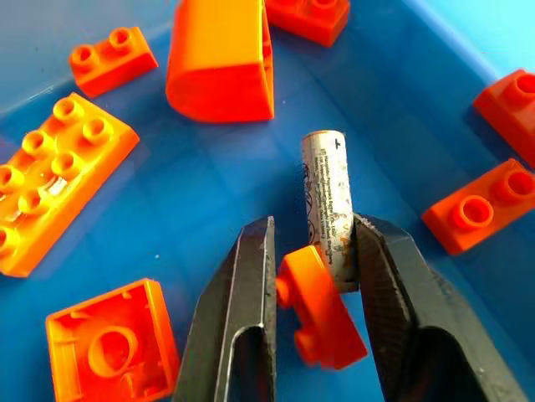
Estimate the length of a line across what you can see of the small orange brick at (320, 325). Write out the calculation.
Physical size ≈ 3.1 cm
Opposite edges: (288, 254), (340, 369)
Apparent size = √((340 - 288)² + (369 - 254)²) = 126 px
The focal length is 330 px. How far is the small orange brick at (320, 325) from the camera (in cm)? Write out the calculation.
Distance = focal length · physical size / apparent size = 330 · 3.1 / 126 = 8.1 cm
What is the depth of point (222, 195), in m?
0.11
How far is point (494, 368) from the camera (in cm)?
5.1
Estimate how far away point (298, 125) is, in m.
0.12
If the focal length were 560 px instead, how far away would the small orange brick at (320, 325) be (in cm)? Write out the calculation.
Distance = focal length · physical size / apparent size = 560 · 3.1 / 126 = 13.8 cm
